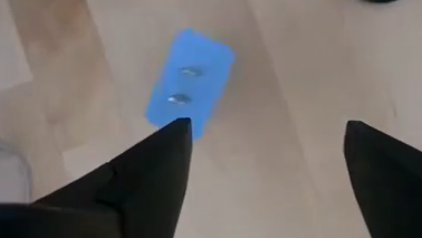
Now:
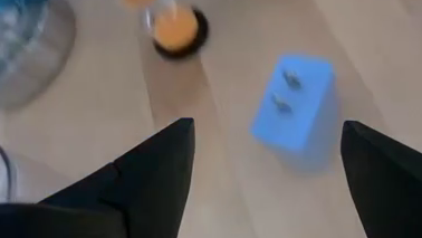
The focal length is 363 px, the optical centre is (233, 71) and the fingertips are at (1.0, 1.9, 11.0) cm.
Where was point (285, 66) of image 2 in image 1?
[185, 49]
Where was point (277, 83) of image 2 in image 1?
[175, 72]
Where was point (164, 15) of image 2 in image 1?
out of view
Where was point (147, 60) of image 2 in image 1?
out of view
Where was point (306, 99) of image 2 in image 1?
[206, 90]
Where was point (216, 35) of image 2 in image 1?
out of view
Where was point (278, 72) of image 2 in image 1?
[178, 54]
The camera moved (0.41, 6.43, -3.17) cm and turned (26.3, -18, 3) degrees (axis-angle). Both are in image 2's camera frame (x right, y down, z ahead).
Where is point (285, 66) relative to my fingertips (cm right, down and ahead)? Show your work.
Same point in image 1: (185, 49)
Lens distortion: small
Without the rotation = (185, 49) rotated by (-26.3, 18, -3) degrees = (307, 226)
Shift in y = 226 - 66 = 160 px
Pixels from centre = 226 - 71 = 155 px
Depth = (focal length × move down - pixels from centre × move ahead) / shift = (363 × 6.43 - 155 × (-3.17)) / 160 = (2334.09 - (-491.35)) / 160 = 2825.44 / 160 = 17.7 cm
Right of the camera = (x - centre x) × depth / focal length = (285 - 233) × 17.7 / 363 = 2.5 cm
Down from the camera = (y - centre y) × depth / focal length = (66 - 71) × 17.7 / 363 = -0.2 cm
Offset = (right, down, depth) - fingertips = (2.5, -0.2, 17.7) - (1.0, 1.9, 11.0) = (1.5, -2.1, 6.7) cm
Between the fingers? no
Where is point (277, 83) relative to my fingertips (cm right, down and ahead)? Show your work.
Same point in image 1: (175, 72)
Lens distortion: small
Without the rotation = (175, 72) rotated by (-26.3, 18, -3) degrees = (297, 253)
Shift in y = 253 - 83 = 170 px
Pixels from centre = 253 - 71 = 182 px
Depth = (focal length × move down - pixels from centre × move ahead) / shift = (363 × 6.43 - 182 × (-3.17)) / 170 = (2334.09 - (-576.94)) / 170 = 2911.03 / 170 = 17.1 cm
Right of the camera = (x - centre x) × depth / focal length = (277 - 233) × 17.1 / 363 = 2.1 cm
Down from the camera = (y - centre y) × depth / focal length = (83 - 71) × 17.1 / 363 = 0.6 cm
Offset = (right, down, depth) - fingertips = (2.1, 0.6, 17.1) - (1.0, 1.9, 11.0) = (1.1, -1.3, 6.1) cm
Between the fingers? no
